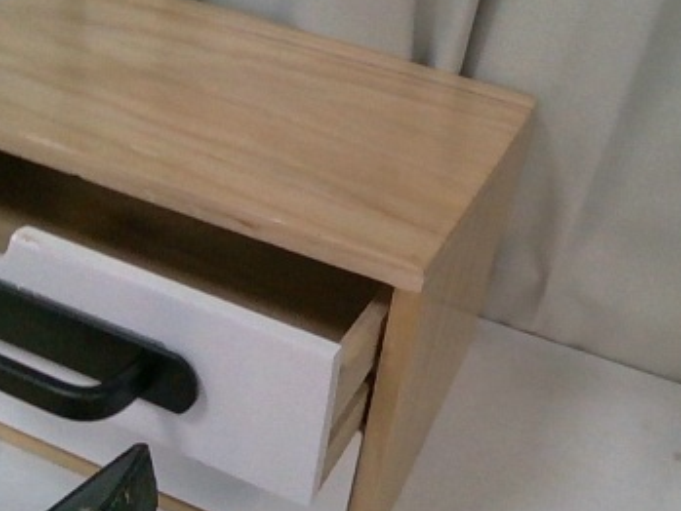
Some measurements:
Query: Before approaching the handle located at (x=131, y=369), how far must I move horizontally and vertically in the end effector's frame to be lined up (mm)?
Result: left by 109, down by 102
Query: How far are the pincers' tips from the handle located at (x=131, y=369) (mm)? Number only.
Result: 220
